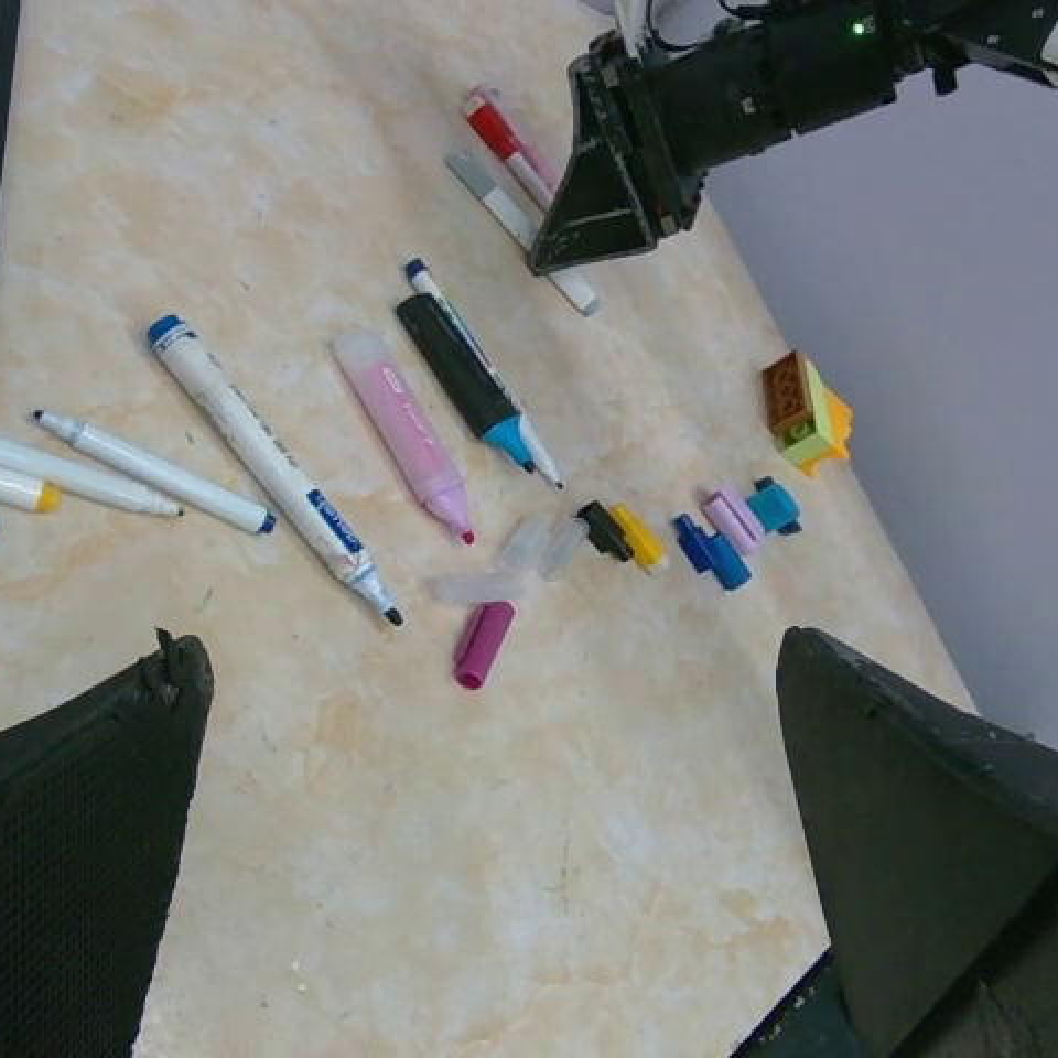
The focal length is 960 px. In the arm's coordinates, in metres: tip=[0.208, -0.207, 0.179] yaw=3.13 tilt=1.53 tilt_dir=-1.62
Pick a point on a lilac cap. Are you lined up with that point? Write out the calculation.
Lilac cap: at (481, 640)
Going straight down, the gripper lands at: (92, 894)
Offset right in the picture ≈ 0.123 m
Offset up in the picture ≈ 0.119 m
Picture right, in the arm's axes = (cos(yaw), sin(yaw)) = (cos(3.13), sin(3.13)) = (-1.000, 0.012)
Picture up, in the arm's axes = (-sin(yaw), cos(yaw)) = (-0.012, -1.000)
Move = offset right * picture right + offset up * picture up = 0.123 * (-1.000, 0.012) + 0.119 * (-0.012, -1.000) = (-0.124, -0.118) m
Goal = tip + move = (0.208, -0.207) + (-0.124, -0.118) = (0.084, -0.325) m
Distance to move = sqrt((-0.124)^2 + (-0.118)^2) = 0.171 m
Lined up (within 0.02 m)? 0.171 >= 0.02, so no
